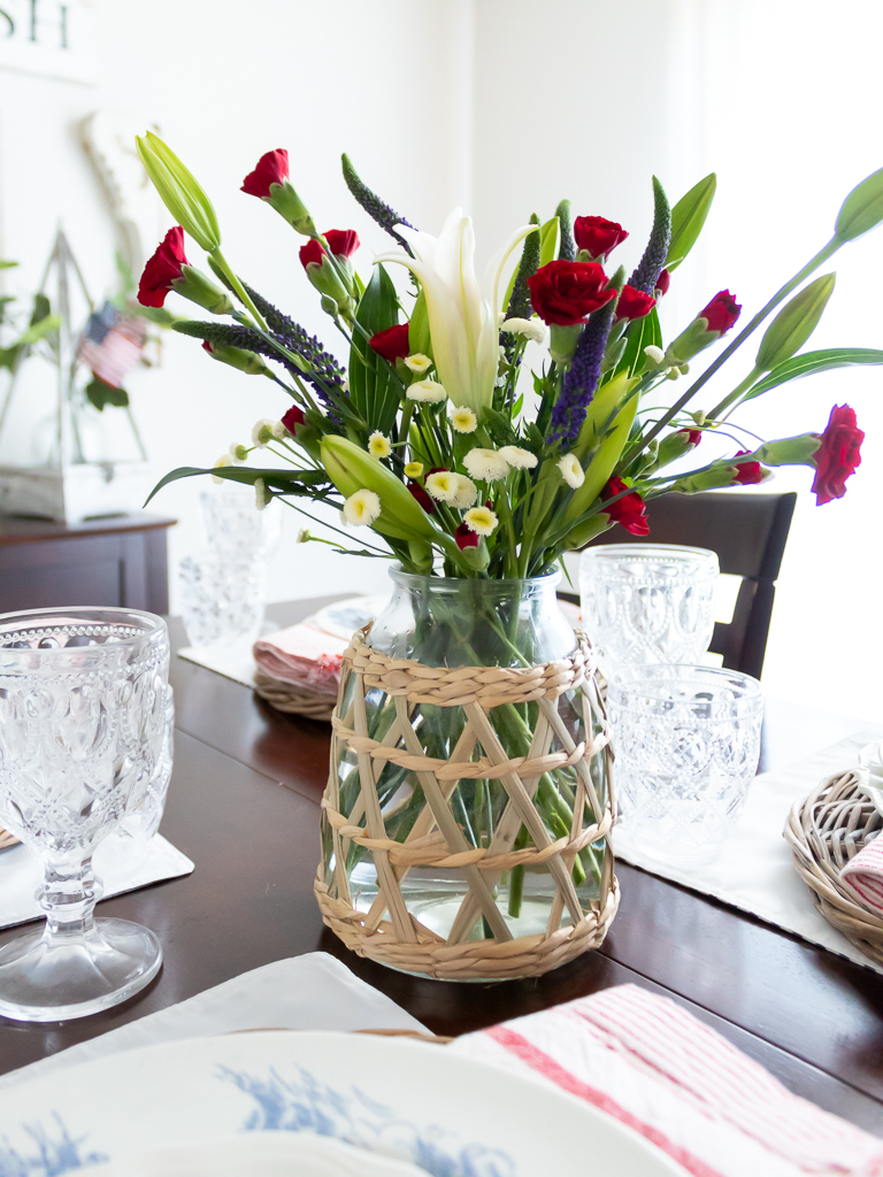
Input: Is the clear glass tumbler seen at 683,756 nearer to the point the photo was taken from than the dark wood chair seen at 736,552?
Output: yes
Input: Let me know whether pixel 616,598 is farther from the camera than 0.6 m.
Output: yes
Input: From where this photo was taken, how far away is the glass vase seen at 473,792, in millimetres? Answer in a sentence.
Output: The camera sees the glass vase seen at 473,792 at a depth of 773 mm.
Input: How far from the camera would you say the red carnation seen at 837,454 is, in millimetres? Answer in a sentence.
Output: Measured from the camera, the red carnation seen at 837,454 is 766 mm away.
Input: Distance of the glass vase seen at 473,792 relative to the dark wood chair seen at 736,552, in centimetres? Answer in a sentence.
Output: distance from the dark wood chair seen at 736,552 to the glass vase seen at 473,792 is roughly 91.2 cm
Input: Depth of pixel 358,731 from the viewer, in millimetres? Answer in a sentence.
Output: Seen from the camera, pixel 358,731 lies at a depth of 790 mm.
